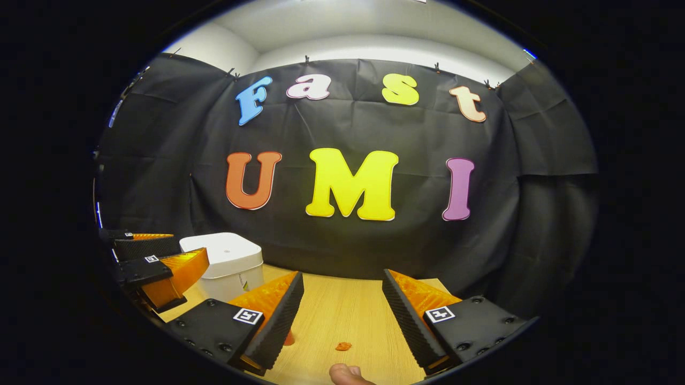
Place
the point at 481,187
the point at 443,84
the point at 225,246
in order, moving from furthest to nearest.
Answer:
the point at 443,84
the point at 481,187
the point at 225,246

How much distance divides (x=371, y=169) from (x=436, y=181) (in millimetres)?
289

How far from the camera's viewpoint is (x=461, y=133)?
0.664 meters

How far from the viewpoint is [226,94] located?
2.425 feet

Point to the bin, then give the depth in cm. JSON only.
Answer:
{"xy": [225, 256], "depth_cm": 30.9}

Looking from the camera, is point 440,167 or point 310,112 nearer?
point 440,167

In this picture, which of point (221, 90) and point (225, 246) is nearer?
point (225, 246)

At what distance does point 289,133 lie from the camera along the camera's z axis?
73.1cm

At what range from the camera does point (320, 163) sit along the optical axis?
0.704 m

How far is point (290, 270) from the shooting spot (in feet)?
2.446

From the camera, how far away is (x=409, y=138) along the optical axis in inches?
27.12

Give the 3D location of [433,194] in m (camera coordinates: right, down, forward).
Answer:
(0.376, -0.016, 0.649)

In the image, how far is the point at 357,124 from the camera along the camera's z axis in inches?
28.12

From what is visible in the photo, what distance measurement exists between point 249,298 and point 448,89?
126.7 cm

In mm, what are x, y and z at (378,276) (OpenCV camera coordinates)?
(166, 417, 718)

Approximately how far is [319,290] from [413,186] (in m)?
0.628

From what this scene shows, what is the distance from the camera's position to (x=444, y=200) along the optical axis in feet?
2.101

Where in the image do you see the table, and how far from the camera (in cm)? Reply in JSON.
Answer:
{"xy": [342, 315], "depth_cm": 45.7}

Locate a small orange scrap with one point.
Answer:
(343, 346)

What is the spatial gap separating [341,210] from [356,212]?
0.060 metres
